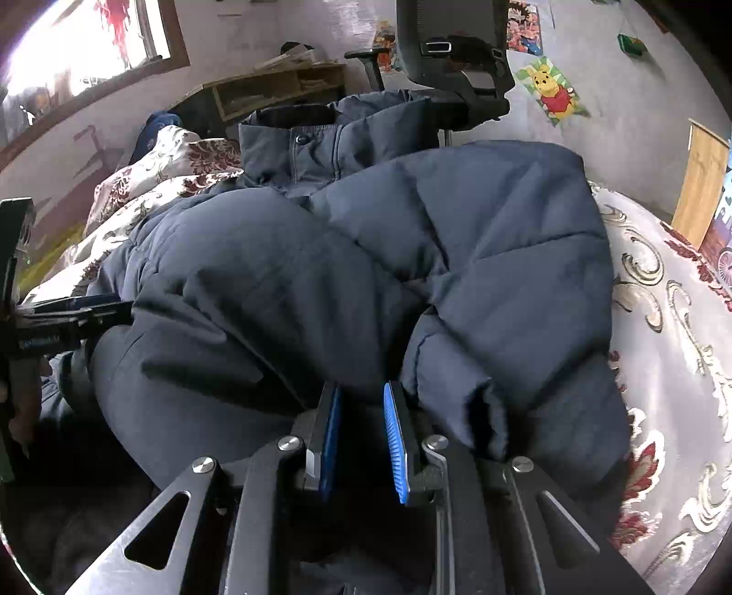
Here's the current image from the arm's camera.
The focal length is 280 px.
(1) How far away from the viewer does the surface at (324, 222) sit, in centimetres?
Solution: It's 14.4 cm away.
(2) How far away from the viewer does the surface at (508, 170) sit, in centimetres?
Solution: It's 13.4 cm away.
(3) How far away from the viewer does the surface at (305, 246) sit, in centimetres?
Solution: It's 13.1 cm away.
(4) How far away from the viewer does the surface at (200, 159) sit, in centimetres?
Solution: It's 48.3 cm away.
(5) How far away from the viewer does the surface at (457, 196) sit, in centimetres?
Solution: It's 14.0 cm away.
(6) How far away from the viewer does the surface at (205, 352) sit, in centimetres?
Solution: It's 10.5 cm away.
